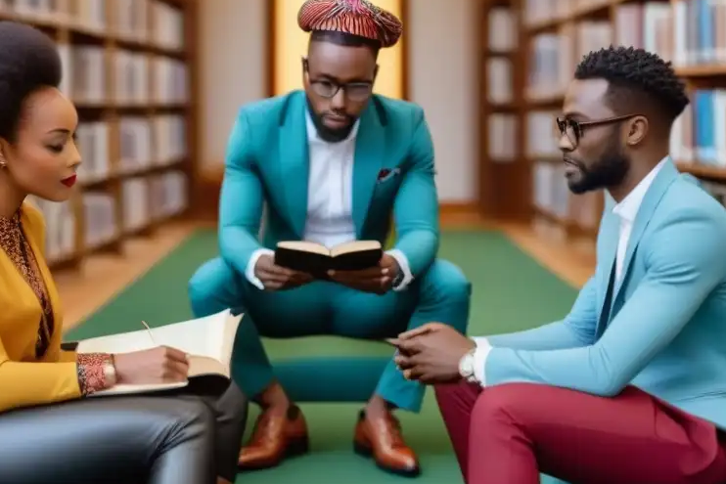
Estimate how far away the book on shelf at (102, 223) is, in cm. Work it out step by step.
Edge pixels: (97, 192), (101, 245)
Real size ≈ 31.2 cm
Size in pixels = √((101 - 97)² + (245 - 192)²) = 53 px
Focal length ≈ 1250 px
Depth = focal length × real size / size in pixels = 1250 × 31.2 / 53 = 735.8 cm
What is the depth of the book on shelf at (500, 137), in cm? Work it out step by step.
Edge pixels: (502, 113), (502, 161)
Real size ≈ 38.3 cm
Size in pixels = 161 - 113 = 48 px
Depth = focal length × real size / size in pixels = 1250 × 38.3 / 48 = 997.4 cm
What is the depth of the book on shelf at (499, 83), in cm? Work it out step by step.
Edge pixels: (498, 56), (500, 104)
Real size ≈ 37.6 cm
Size in pixels = √((500 - 498)² + (104 - 56)²) = 48 px
Depth = focal length × real size / size in pixels = 1250 × 37.6 / 48 = 979.2 cm
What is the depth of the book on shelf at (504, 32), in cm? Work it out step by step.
Edge pixels: (502, 6), (502, 52)
Real size ≈ 36.0 cm
Size in pixels = 52 - 6 = 46 px
Depth = focal length × real size / size in pixels = 1250 × 36.0 / 46 = 978.3 cm
